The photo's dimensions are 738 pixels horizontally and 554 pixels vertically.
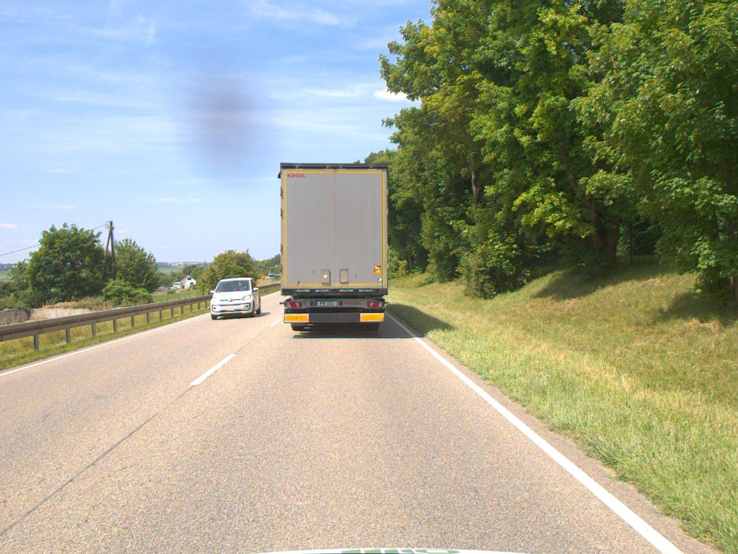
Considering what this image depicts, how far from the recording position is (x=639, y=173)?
1640 cm

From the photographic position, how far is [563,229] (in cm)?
2670

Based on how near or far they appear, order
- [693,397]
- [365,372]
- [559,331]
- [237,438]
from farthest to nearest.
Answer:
[559,331], [365,372], [693,397], [237,438]

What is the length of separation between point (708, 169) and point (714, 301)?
3374 mm

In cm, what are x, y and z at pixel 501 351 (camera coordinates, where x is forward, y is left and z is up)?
(1378, -243, -130)

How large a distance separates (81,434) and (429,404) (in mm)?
3829

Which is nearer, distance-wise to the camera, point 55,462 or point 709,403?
point 55,462

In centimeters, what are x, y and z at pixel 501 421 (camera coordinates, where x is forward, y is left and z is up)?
(781, -138, -144)

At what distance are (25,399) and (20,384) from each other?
73.3 inches

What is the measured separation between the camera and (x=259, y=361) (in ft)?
43.0

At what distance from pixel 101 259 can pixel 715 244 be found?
2558 inches

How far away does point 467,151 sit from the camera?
120 ft

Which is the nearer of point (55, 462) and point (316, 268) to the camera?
point (55, 462)

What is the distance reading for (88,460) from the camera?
20.3 ft

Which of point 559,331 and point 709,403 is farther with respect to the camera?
point 559,331

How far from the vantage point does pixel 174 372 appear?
39.1ft

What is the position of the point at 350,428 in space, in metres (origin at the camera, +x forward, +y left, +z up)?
(7.40, 0.19, -1.43)

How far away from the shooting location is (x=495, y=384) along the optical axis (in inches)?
410

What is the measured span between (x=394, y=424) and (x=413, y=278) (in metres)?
61.3

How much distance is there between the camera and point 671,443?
20.5 ft

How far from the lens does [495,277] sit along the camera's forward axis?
1437 inches

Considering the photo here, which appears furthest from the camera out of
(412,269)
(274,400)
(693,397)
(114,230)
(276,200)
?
(412,269)

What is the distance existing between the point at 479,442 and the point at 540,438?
625 mm
